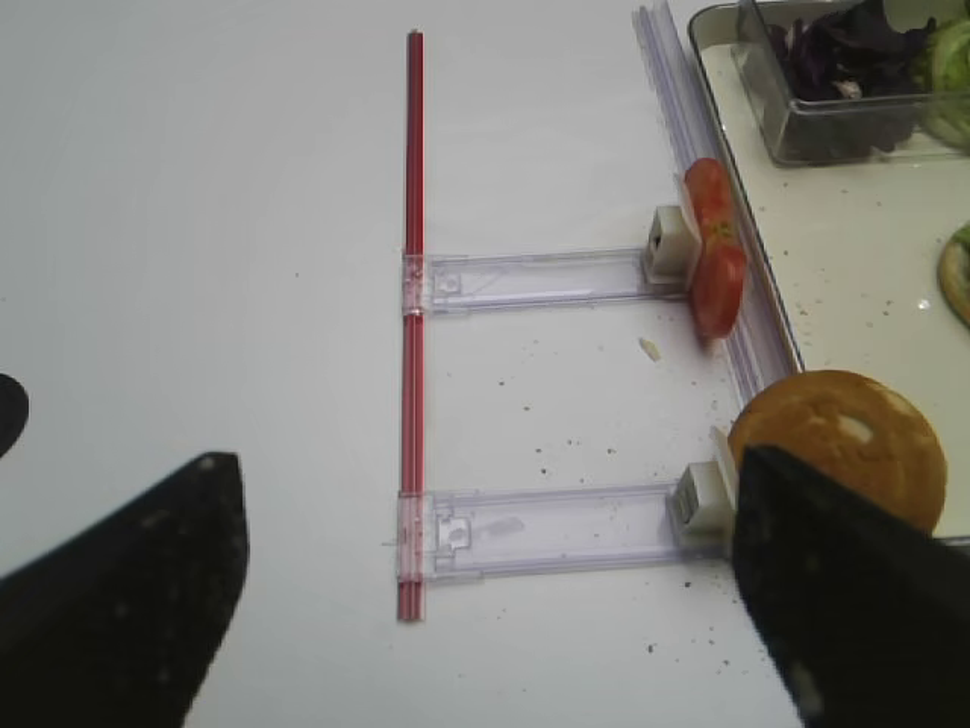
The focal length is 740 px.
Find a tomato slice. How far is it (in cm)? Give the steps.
Location: (719, 279)
Edges: (710, 339), (722, 246)
Size in the image = sqrt((722 - 710)^2 + (339 - 246)^2) = 94 px
Actual size ≈ 4.5 cm
Depth = focal length * actual size / size in the image = 740 * 4.5 / 94 = 35.4 cm
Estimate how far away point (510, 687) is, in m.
0.299
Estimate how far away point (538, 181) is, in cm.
45.1
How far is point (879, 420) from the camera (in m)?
0.283
